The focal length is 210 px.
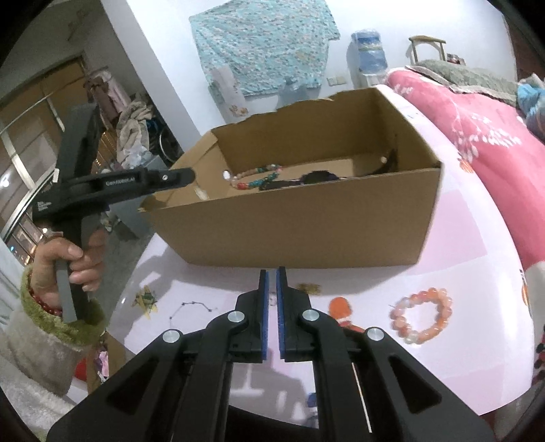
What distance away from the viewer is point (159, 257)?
1.078ft

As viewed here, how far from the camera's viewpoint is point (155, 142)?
1.720 meters

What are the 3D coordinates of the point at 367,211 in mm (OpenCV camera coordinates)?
(65, -9, 131)

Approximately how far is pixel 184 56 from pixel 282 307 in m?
2.152

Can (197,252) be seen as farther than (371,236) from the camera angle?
Yes

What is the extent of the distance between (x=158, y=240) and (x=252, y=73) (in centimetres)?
192.4

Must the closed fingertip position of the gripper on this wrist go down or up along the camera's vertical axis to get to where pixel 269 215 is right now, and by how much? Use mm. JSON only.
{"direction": "up", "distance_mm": 44}

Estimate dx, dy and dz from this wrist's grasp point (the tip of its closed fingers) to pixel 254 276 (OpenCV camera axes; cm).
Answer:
(-1.9, 2.2, 10.6)

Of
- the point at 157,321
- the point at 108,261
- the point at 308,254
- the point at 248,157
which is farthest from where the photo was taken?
the point at 108,261

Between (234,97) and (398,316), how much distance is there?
2.037m

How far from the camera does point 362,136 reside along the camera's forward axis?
28.7 cm

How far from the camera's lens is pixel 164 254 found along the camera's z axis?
0.329 metres

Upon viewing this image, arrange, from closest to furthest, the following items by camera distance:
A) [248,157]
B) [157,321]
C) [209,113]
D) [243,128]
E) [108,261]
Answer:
1. [157,321]
2. [243,128]
3. [248,157]
4. [108,261]
5. [209,113]

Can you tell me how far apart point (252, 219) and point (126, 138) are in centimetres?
208.0

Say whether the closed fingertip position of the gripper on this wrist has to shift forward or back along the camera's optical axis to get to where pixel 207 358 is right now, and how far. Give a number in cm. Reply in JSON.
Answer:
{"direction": "back", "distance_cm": 7.4}

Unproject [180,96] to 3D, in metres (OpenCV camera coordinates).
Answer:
(-0.737, -1.051, 1.369)

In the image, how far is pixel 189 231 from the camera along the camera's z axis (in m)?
0.208

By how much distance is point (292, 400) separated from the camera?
129 mm

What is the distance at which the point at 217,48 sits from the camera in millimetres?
1421

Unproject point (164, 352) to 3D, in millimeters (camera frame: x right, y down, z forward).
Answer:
(-36, 44, 56)

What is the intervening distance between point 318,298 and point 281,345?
0.420ft

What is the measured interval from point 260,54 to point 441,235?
2.051 metres

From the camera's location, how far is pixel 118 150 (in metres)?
1.577

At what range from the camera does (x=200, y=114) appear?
1.611 meters

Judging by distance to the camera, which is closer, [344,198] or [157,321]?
[344,198]

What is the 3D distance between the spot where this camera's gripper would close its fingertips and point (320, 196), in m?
0.063

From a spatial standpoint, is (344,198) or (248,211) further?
(248,211)
